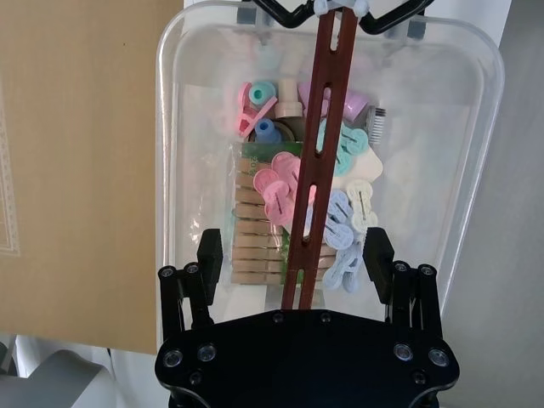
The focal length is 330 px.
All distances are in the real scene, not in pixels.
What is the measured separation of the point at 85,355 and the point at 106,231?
0.28 meters

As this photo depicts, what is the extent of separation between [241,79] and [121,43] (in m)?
0.15

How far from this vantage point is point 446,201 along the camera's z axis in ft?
1.17

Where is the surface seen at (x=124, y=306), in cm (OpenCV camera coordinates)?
(-20.6, 14.4, 46.7)

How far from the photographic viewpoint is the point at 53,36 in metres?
0.37

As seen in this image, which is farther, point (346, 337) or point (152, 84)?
point (152, 84)

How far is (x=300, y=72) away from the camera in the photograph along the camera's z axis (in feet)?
1.09

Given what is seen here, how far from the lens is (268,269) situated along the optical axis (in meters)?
0.36

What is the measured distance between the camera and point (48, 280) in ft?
1.50

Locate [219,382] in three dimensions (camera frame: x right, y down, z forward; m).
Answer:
(-0.015, 0.053, 0.100)

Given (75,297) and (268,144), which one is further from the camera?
(75,297)

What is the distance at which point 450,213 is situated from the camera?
357mm

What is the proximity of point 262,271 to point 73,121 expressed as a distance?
0.28 meters

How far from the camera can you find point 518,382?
1.10 m

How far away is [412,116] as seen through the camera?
0.34m

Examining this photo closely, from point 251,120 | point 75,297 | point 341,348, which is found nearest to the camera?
point 341,348

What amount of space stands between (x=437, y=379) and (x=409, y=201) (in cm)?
28.1

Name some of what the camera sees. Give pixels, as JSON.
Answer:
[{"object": "bar handle", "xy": [316, 162]}]
